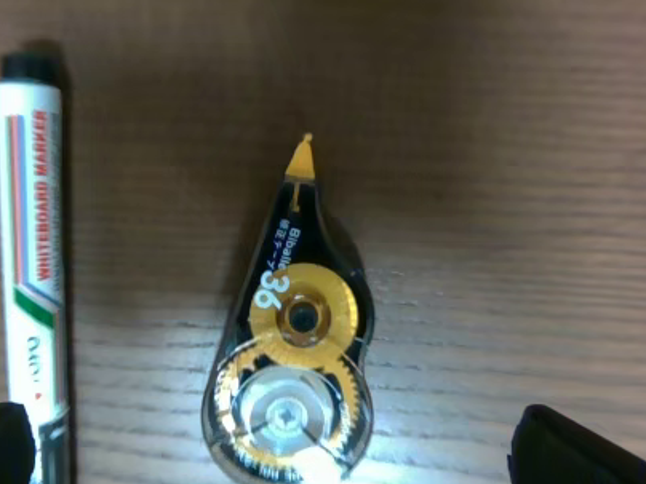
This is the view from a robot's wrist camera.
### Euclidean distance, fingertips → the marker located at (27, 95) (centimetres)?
It measures 10.2 cm.

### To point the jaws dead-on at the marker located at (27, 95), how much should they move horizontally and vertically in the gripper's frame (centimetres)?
Move the gripper 6.1 cm to the left and 5.0 cm up.

